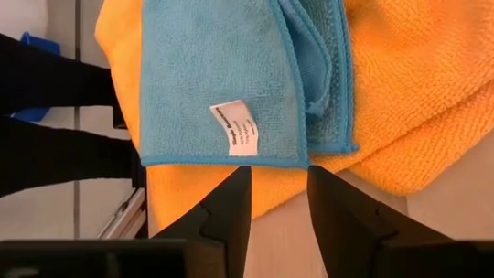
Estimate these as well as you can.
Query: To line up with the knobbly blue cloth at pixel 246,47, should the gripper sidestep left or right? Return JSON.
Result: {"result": "left"}
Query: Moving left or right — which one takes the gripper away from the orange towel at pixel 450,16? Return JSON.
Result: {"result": "left"}
